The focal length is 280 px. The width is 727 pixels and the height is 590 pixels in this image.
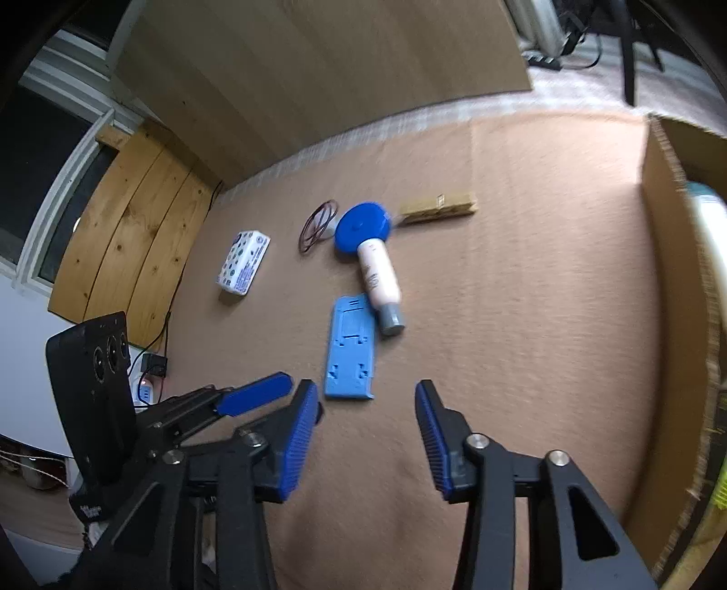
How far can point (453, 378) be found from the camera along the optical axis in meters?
0.160

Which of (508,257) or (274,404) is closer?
(508,257)

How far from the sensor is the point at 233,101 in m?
0.294

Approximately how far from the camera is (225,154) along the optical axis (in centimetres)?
40.6

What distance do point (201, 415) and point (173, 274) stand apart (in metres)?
0.450

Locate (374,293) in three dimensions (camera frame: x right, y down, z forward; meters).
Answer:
(0.006, -0.013, 0.189)

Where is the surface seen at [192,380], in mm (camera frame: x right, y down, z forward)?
(-247, 95, 339)

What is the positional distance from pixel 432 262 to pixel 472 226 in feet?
0.131

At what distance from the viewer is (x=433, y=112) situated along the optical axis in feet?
0.812

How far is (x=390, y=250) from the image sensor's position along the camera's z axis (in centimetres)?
21.5

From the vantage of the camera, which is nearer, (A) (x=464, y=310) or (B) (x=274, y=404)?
(A) (x=464, y=310)

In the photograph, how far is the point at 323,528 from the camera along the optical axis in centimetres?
16.8

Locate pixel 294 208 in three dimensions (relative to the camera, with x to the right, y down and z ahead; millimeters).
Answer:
(-85, -127, 314)

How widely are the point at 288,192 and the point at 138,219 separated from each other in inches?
14.28

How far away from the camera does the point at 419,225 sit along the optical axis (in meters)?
0.208

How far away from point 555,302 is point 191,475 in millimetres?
189

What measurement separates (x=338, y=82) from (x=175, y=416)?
1.240 ft

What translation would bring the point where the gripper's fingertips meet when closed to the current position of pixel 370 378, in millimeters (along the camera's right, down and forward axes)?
(3, 7, 55)

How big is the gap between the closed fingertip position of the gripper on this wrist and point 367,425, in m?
0.064

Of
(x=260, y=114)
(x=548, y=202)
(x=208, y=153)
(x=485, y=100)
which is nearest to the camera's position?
(x=548, y=202)

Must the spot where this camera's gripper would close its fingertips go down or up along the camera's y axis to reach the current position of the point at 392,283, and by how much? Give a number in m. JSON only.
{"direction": "up", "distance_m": 0.057}

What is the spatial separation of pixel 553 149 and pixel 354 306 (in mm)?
210

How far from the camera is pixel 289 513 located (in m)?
0.188

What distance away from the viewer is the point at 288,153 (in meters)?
0.381

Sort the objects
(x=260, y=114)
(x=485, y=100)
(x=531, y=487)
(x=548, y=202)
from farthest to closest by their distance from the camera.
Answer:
(x=260, y=114) > (x=485, y=100) > (x=548, y=202) > (x=531, y=487)

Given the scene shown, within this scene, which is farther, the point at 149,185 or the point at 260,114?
the point at 149,185

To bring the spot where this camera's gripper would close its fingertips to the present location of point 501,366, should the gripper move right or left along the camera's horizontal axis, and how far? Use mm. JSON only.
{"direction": "right", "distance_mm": 77}
